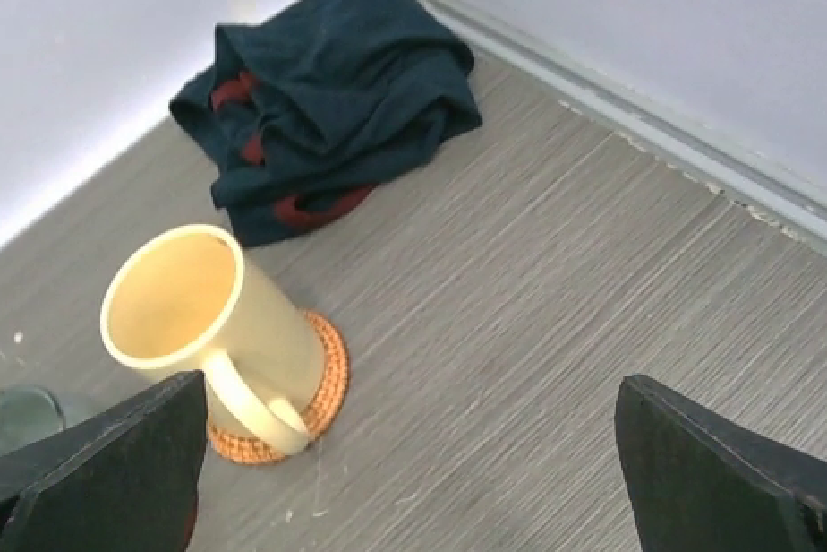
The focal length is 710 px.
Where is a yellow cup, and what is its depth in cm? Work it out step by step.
Location: (187, 305)
Endpoints: (124, 265), (315, 390)
Size in the image = sqrt((315 - 124)^2 + (390 - 265)^2) = 228 px
Physical size ≈ 12.0 cm
Depth = focal length * physical size / size in the image = 710 * 12.0 / 228 = 37.4 cm
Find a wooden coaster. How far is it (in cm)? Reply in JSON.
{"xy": [238, 448], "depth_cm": 39.7}
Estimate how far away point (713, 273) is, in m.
0.368
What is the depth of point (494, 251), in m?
0.419
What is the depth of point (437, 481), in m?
0.357
